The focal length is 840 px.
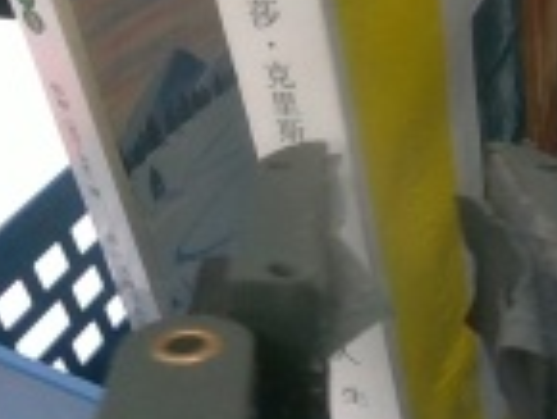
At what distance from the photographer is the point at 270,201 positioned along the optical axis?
9.0cm

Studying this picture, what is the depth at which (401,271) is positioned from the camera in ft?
0.45

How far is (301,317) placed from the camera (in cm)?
7.7

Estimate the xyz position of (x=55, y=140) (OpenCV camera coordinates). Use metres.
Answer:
(-0.119, -0.038, 0.457)

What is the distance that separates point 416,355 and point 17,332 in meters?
0.15

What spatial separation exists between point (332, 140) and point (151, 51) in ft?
0.46

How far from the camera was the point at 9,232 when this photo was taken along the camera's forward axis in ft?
0.82

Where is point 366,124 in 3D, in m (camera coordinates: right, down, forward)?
(0.012, -0.011, 0.109)

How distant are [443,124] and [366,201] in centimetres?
4.9

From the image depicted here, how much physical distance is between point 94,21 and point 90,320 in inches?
4.60

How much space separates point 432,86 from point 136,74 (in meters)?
0.11

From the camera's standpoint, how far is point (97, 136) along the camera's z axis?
0.757 ft

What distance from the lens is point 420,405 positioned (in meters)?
0.16

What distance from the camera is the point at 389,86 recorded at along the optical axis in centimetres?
11.9

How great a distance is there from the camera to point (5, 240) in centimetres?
25.1

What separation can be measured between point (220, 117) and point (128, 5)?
0.06m

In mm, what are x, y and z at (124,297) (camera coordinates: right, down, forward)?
(-50, 29, 281)

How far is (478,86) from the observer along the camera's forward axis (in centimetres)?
17.1
